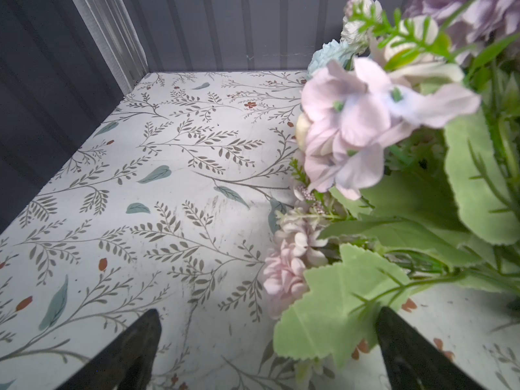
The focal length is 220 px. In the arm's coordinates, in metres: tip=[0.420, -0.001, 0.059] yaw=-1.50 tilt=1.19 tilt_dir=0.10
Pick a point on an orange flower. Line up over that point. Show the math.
Orange flower: at (25, 301)
Spot straight below the gripper: (270, 342)
Error right in the picture ≈ -0.170 m
Error up in the picture ≈ 0.025 m
Picture right, in the arm's axes = (cos(yaw), sin(yaw)) = (cos(-1.50), sin(-1.50)) = (0.071, -0.997)
Picture up, in the arm's axes = (-sin(yaw), cos(yaw)) = (0.997, 0.071)
Move = error right × picture right + error up × picture up = -0.170 × (0.071, -0.997) + 0.025 × (0.997, 0.071) = (0.013, 0.171) m
Target = tip + move = (0.420, -0.001) + (0.013, 0.171) = (0.433, 0.170) m
Length of the move = √(0.013² + 0.171²) = 0.171 m
Lined up to begin with (within 0.02 m)? 0.171 ≥ 0.02, so no
